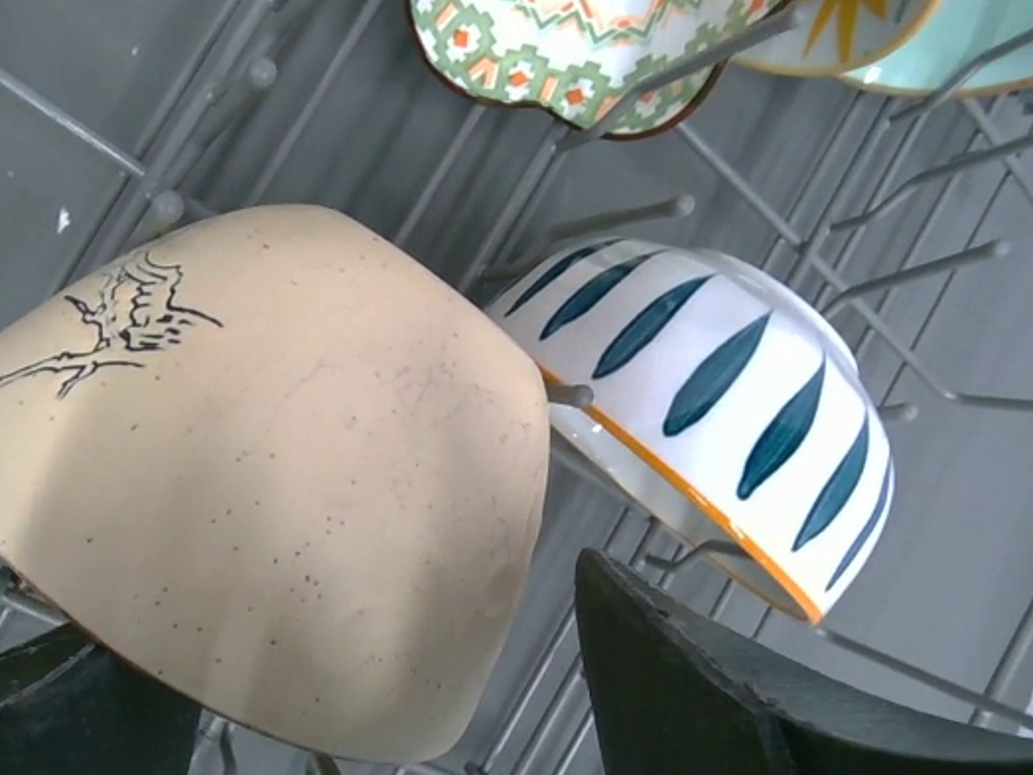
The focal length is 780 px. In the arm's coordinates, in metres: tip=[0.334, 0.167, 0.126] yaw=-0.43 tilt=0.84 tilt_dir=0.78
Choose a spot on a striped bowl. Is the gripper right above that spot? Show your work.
Striped bowl: pixel (734, 422)
Where the gripper would land: (396, 565)
Offset right in the picture ≈ 0.060 m
Offset up in the picture ≈ 0.028 m
Picture right, in the arm's axes = (cos(yaw), sin(yaw)) = (cos(-0.43), sin(-0.43)) = (0.909, -0.417)
Picture up, in the arm's axes = (-sin(yaw), cos(yaw)) = (0.417, 0.909)
Move = offset right × picture right + offset up × picture up = 0.060 × (0.909, -0.417) + 0.028 × (0.417, 0.909) = (0.066, 0.000) m
Goal = tip + move = (0.334, 0.167) + (0.066, 0.000) = (0.400, 0.167) m
Distance to move = √(0.066² + 0.000²) = 0.066 m
Lined up (within 0.02 m)? 0.066 ≥ 0.02, so no
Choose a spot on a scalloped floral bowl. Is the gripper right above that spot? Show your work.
Scalloped floral bowl: pixel (562, 48)
Where the gripper would land: (396, 565)
Offset right in the picture ≈ 0.065 m
Offset up in the picture ≈ 0.124 m
Picture right, in the arm's axes = (cos(yaw), sin(yaw)) = (cos(-0.43), sin(-0.43)) = (0.909, -0.417)
Picture up, in the arm's axes = (-sin(yaw), cos(yaw)) = (0.417, 0.909)
Move = offset right × picture right + offset up × picture up = 0.065 × (0.909, -0.417) + 0.124 × (0.417, 0.909) = (0.111, 0.086) m
Goal = tip + move = (0.334, 0.167) + (0.111, 0.086) = (0.445, 0.253) m
Distance to move = √(0.111² + 0.086²) = 0.140 m
Lined up (within 0.02 m)? 0.140 ≥ 0.02, so no
